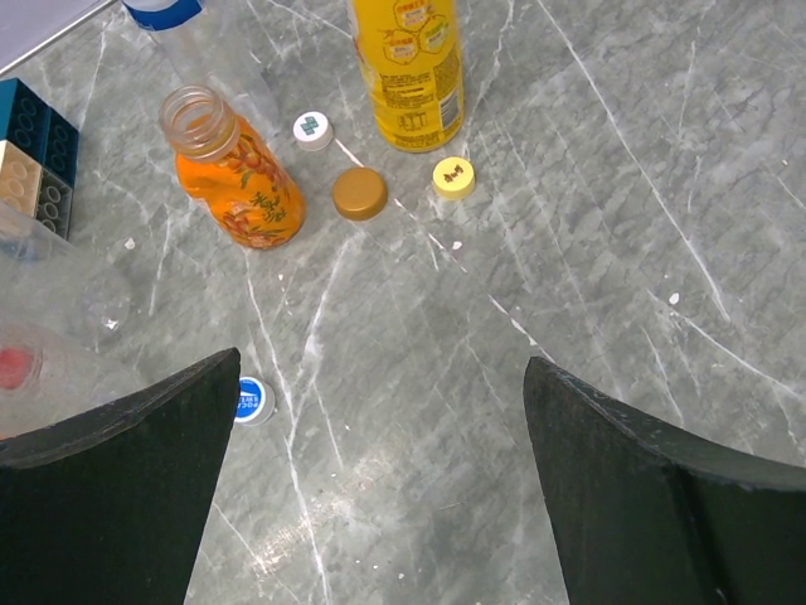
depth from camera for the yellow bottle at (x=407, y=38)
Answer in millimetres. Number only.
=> 284
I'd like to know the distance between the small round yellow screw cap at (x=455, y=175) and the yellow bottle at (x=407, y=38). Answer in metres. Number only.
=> 0.10
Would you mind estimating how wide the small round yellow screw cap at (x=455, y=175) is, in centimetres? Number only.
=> 3
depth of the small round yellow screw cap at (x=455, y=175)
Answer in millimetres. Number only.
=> 351
